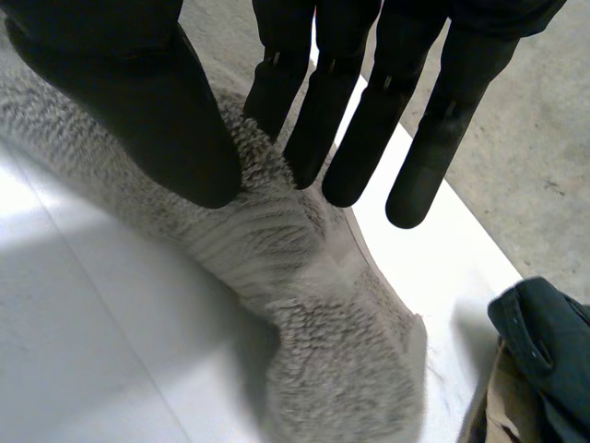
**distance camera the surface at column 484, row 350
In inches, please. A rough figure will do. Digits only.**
11

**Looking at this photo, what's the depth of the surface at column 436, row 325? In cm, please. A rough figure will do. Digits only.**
27

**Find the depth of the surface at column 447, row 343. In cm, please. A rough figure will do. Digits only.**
26

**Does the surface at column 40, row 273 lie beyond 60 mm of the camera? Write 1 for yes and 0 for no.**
1

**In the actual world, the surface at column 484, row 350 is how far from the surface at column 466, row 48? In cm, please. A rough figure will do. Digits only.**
27

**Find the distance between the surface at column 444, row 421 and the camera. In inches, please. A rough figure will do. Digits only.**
8

